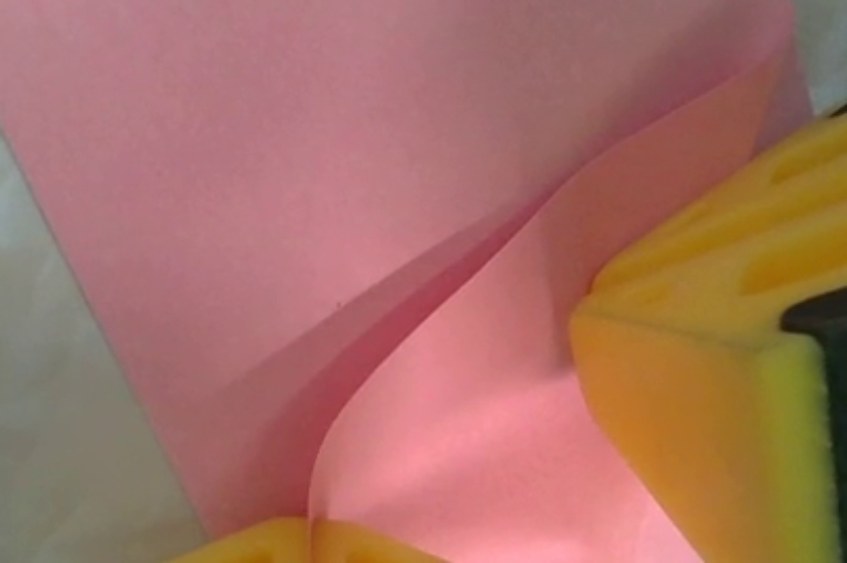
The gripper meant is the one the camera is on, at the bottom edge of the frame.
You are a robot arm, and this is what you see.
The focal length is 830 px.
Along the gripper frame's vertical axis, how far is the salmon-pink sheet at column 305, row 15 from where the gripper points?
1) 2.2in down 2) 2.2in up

2) 2.2in up

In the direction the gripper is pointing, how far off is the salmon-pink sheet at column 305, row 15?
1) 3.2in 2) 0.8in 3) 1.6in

2) 0.8in

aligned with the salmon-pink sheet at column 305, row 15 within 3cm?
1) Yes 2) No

2) No

